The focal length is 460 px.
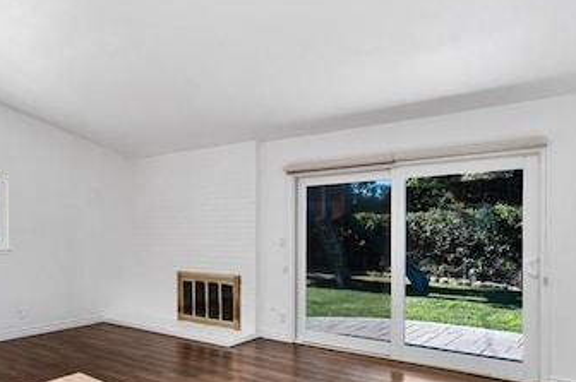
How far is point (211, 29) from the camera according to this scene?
3.41 meters

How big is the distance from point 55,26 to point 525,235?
413 centimetres

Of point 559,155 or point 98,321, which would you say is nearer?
point 559,155

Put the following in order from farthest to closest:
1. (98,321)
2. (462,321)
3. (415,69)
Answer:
(98,321) → (462,321) → (415,69)

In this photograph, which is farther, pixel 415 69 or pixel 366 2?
pixel 415 69

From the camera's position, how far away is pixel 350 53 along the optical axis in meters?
3.61

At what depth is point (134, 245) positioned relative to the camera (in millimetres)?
6462

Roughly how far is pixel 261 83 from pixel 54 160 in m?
3.03

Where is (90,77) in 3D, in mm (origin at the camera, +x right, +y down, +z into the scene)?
(-1891, -1070, 4234)

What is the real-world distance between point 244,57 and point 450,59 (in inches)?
57.8

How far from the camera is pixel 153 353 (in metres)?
4.44

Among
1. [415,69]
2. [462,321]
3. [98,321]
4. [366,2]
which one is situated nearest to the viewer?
[366,2]

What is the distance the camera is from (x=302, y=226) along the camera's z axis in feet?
17.6

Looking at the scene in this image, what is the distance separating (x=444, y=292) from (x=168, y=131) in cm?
338

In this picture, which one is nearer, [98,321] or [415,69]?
[415,69]

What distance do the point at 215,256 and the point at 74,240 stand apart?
1.87 meters

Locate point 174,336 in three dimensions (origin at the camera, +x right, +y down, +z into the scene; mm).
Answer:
(-1358, 1725, 5200)

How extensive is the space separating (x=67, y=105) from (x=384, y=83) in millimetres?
3283

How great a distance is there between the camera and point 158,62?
3.90 m

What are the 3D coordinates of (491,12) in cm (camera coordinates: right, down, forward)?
(113, -102, 310)

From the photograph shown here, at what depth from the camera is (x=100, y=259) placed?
5980 millimetres

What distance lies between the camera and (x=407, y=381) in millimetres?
3988

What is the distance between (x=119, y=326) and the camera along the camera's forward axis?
18.3 feet
